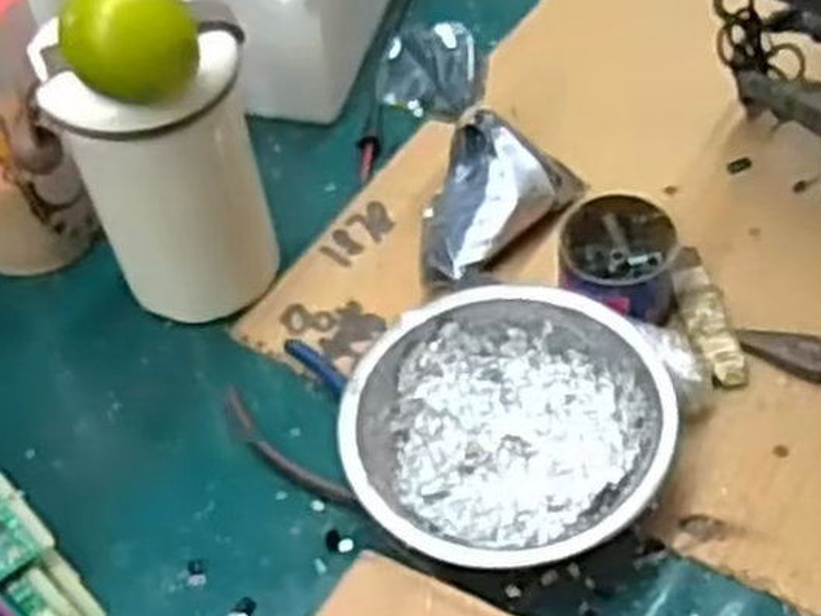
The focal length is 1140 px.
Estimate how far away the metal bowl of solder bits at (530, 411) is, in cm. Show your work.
Edge pixels: (336, 428), (681, 428)
Physical span: about 14.0 cm
Span in pixels = 681 - 336 = 345 px
Depth = focal length * physical span / span in pixels = 1140 * 14.0 / 345 = 46.3 cm
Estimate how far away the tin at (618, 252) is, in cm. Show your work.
Edge pixels: (634, 195), (634, 321)
Physical span: about 5.6 cm
Span in pixels = 321 - 195 = 126 px
Depth = focal length * physical span / span in pixels = 1140 * 5.6 / 126 = 50.7 cm
